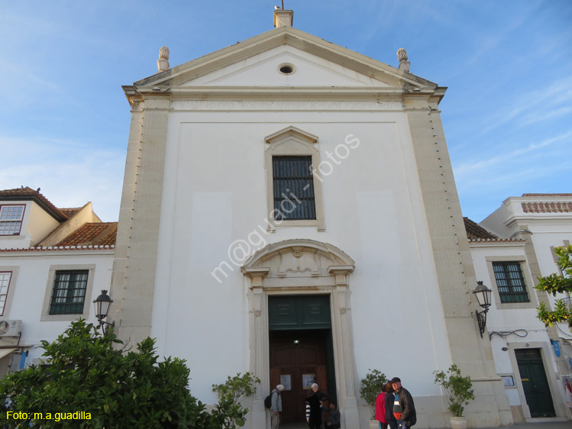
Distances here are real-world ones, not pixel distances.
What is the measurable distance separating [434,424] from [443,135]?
28.0 feet

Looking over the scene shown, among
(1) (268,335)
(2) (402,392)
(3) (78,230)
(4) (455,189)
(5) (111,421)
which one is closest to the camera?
(5) (111,421)

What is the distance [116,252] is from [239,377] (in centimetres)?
470

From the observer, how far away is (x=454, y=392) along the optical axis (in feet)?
34.2

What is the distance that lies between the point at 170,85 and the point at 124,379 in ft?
33.6

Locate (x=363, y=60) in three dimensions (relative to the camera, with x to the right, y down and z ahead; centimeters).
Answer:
(259, -512, 1405)

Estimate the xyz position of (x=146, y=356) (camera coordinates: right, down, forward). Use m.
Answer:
(-1.93, 1.95, 5.83)

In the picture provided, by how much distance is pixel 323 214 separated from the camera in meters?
12.3

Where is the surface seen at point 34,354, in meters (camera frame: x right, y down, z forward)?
(-7.29, 4.06, 12.26)

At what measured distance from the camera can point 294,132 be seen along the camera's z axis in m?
13.2

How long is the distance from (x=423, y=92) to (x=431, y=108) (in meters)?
0.62

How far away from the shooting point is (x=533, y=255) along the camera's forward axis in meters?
14.1

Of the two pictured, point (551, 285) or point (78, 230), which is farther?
point (78, 230)

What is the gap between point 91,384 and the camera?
208 inches

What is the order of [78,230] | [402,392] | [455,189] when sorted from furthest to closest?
[78,230], [455,189], [402,392]

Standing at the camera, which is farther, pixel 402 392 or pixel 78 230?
pixel 78 230

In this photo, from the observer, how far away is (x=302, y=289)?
11516mm

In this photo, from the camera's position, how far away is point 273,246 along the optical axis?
11.5m

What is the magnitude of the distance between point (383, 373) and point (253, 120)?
8255 millimetres

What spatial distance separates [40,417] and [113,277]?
6.58 meters

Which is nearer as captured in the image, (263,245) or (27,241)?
(263,245)

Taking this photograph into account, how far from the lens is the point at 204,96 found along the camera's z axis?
13.5m

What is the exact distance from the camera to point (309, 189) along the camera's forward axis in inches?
503
